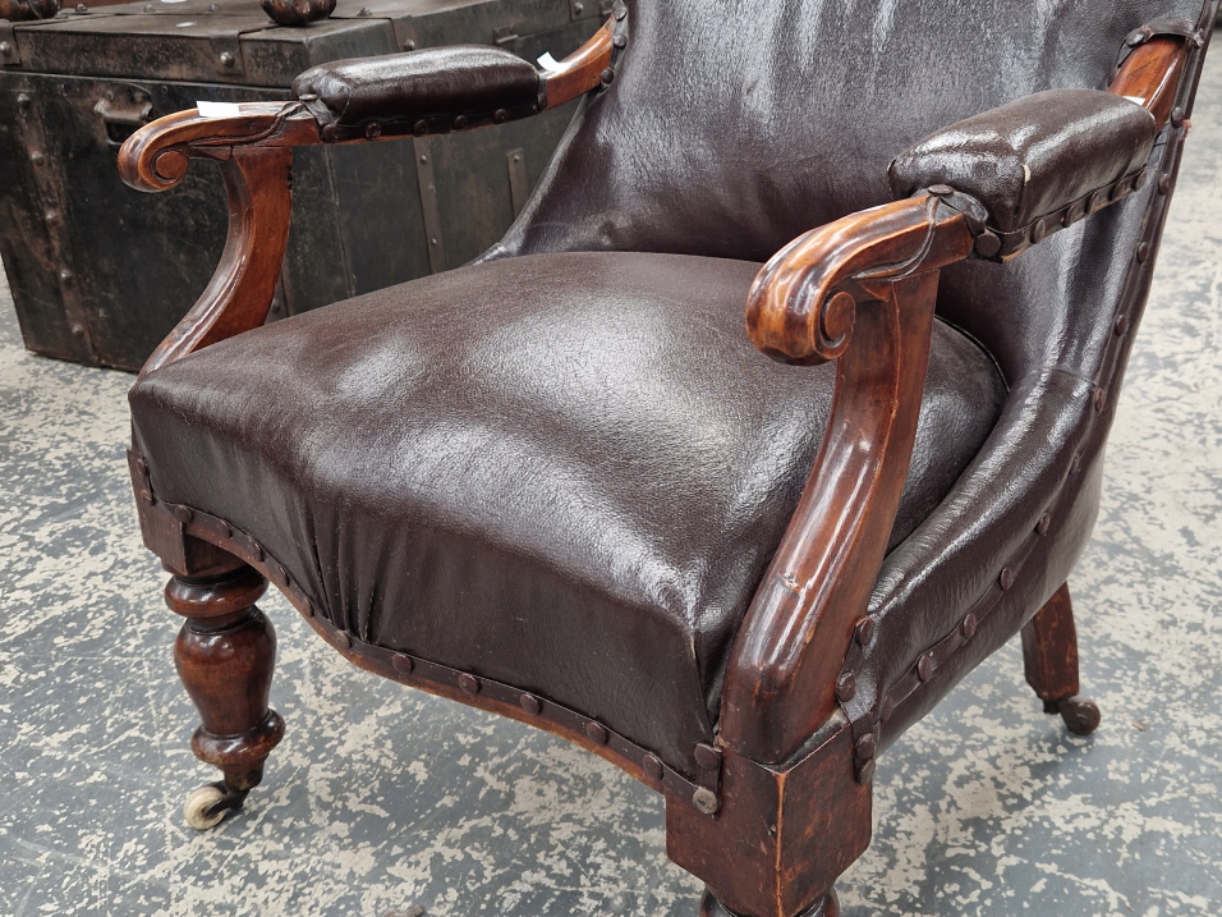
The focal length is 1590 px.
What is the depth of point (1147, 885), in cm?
129.8
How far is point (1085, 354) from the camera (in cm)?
115.0
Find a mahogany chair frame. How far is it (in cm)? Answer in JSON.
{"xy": [790, 623], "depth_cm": 88.1}
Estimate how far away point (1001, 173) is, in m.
0.88
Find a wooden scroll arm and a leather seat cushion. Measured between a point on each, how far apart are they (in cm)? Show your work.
Wooden scroll arm: at (863, 435), depth ≈ 90.3 cm
Leather seat cushion: at (537, 468), depth ≈ 100.2 cm
Difference across the image ≈ 19.8 cm
Depth difference = 100.2 − 90.3 = 9.9 cm
Distance = √(difference across the image² + depth difference²) = √(19.8² + 9.9²) = 22.1 cm
